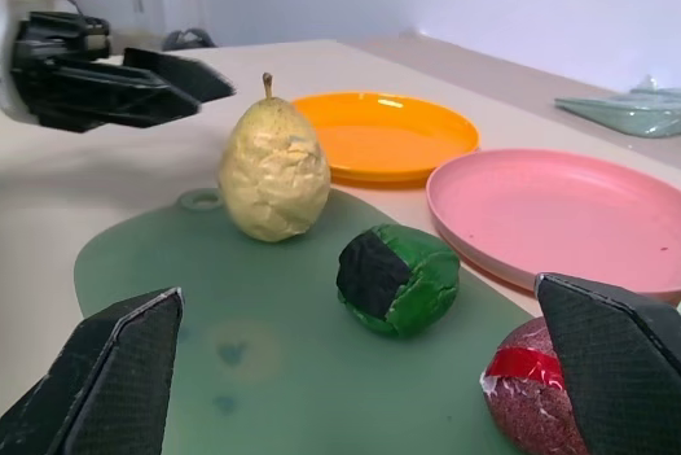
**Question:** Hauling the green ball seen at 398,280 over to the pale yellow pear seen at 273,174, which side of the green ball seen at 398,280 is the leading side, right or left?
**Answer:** left

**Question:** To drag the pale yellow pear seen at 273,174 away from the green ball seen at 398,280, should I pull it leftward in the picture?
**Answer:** yes

